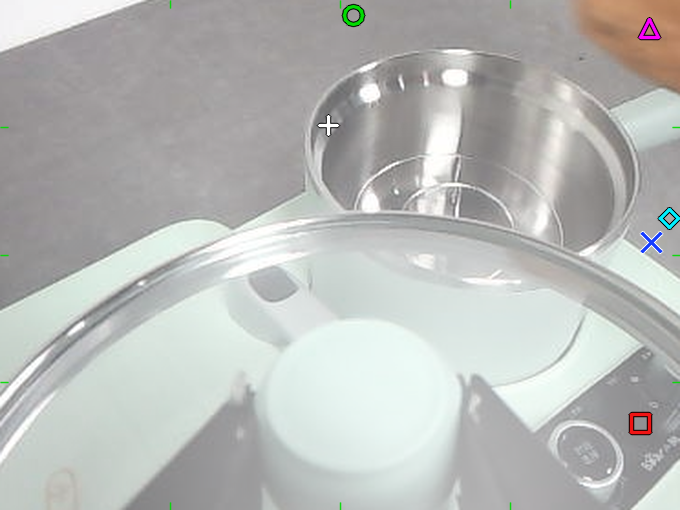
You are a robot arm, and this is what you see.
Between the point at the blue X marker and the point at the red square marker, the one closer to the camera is the point at the red square marker.
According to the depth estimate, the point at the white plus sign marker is 0.396 m from the camera.
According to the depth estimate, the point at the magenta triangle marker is 0.205 m from the camera.
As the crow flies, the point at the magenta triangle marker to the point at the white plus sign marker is 0.209 m.
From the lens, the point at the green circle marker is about 0.707 m away.
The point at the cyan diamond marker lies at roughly 0.559 m from the camera.
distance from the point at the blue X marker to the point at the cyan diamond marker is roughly 0.029 m
